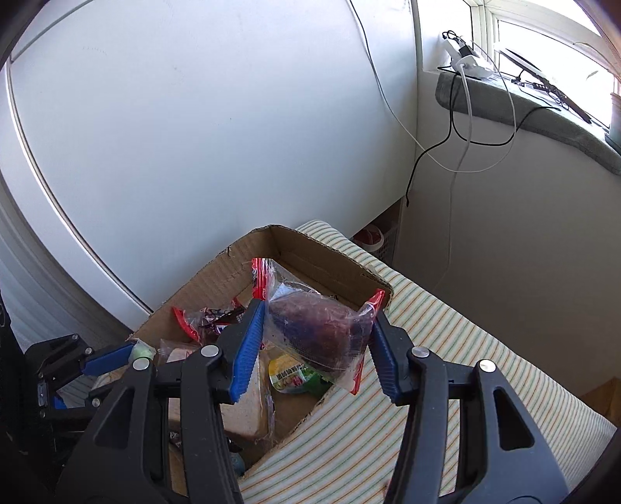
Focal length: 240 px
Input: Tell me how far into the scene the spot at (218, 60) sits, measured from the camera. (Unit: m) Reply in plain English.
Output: The spot at (218, 60) lies at roughly 0.175 m from the camera.
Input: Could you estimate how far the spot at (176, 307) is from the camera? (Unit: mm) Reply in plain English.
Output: The z-distance from the camera to the spot at (176, 307) is 217 mm.
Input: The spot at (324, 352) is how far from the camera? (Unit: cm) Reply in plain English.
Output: Looking through the camera, the spot at (324, 352) is about 9.3 cm away.
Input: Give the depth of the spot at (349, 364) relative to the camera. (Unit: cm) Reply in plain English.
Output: Measured from the camera, the spot at (349, 364) is 9.4 cm away.
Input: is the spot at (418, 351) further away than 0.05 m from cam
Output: Yes.
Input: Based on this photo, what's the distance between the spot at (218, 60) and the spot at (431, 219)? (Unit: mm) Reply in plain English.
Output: From the spot at (218, 60) to the spot at (431, 219) it is 549 mm.
